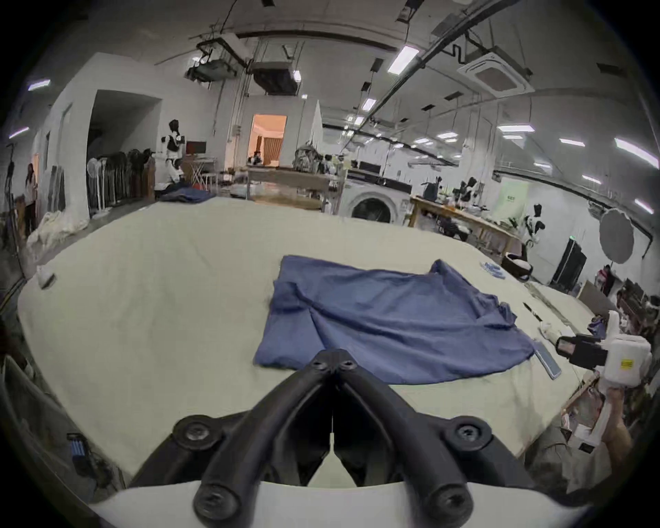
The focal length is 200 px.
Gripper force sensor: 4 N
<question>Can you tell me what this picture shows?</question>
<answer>A wide-angle view from a gripper shows a piece of blue fabric on a pale-covered table in a large workshop-like room, with a washing machine, desks and other equipment behind it.</answer>
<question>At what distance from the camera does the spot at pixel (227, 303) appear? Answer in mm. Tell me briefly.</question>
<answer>About 320 millimeters from the camera.</answer>
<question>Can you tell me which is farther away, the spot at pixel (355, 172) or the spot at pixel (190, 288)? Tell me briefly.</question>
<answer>The spot at pixel (355, 172), by depth.</answer>
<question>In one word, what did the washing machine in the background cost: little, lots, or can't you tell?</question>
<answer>Unknown</answer>
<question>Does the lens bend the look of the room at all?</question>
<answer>Yes, the wide-angle lens curves the scene and leaves the corners dark.</answer>
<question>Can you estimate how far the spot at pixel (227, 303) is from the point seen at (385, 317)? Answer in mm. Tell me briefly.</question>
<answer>About 301 millimeters apart.</answer>
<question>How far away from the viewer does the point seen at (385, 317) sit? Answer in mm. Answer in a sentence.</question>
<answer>I'd say 370 millimeters.</answer>
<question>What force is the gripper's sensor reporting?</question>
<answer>The gripper force sensor reports 4 N.</answer>
